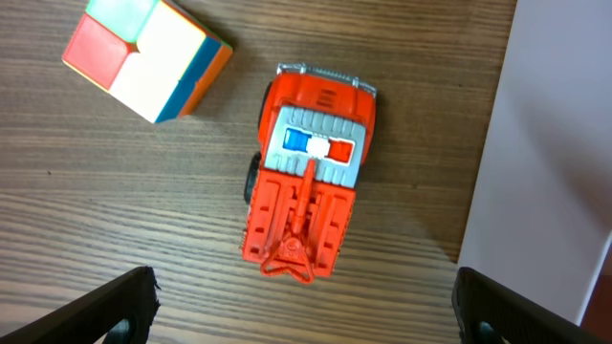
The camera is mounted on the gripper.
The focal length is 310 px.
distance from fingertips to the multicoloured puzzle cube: 12.2 centimeters.
